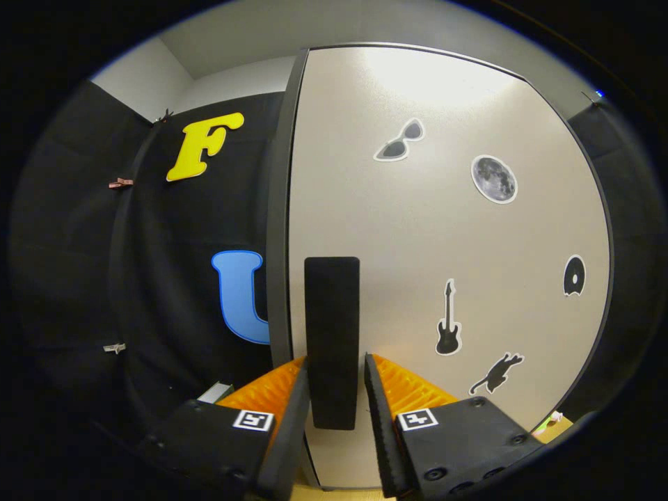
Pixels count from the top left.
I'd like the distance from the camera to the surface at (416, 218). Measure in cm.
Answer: around 15.1 centimeters
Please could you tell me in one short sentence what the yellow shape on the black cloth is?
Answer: It is a yellow letter F.
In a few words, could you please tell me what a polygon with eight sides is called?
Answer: An octagon
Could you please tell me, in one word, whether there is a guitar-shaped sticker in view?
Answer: Yes
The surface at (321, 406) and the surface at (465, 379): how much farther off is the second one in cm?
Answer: around 2.3 centimeters
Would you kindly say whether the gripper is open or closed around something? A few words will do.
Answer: Closed around a black handle
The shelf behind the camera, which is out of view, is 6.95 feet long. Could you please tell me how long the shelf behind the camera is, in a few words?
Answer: 6.95 feet
